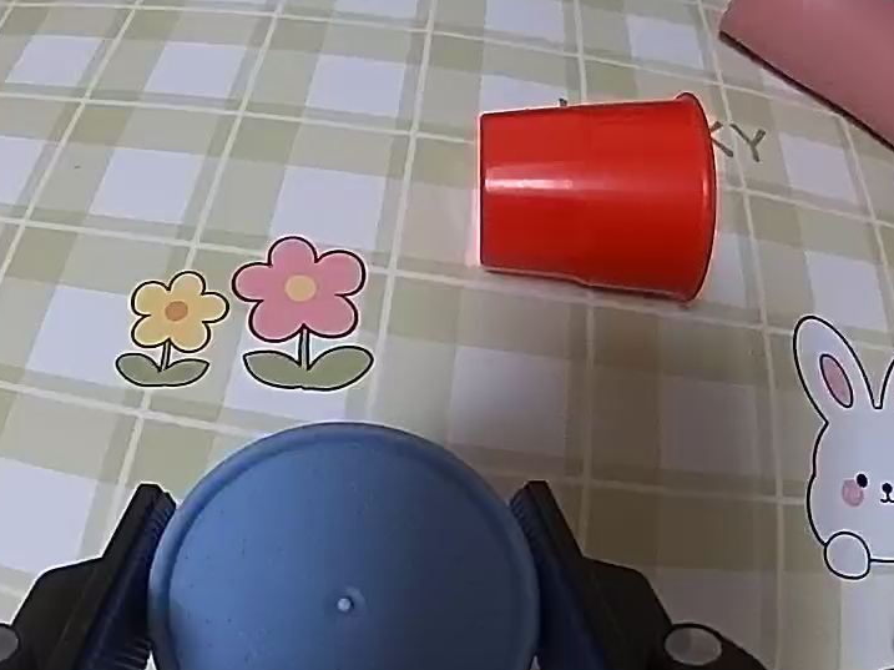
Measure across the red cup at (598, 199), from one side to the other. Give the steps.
Physical size ≈ 5.3 cm
Opposite edges: (597, 105), (599, 286)
Size in the image = √((599 − 597)² + (286 − 105)²) = 181 px
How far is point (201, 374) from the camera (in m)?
0.23
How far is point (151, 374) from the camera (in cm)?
22.8
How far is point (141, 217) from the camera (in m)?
0.26
